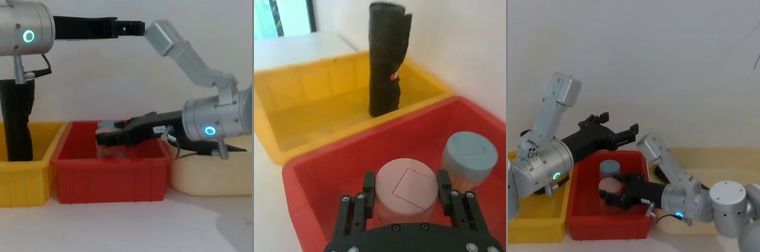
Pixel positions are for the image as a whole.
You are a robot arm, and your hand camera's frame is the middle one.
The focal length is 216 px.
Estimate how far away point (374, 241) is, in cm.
10.4
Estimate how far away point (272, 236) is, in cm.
21.0
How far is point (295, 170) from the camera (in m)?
0.19
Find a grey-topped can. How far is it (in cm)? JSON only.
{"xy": [469, 155], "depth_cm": 19.6}
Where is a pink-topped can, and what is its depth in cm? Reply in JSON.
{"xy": [406, 189], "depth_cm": 16.2}
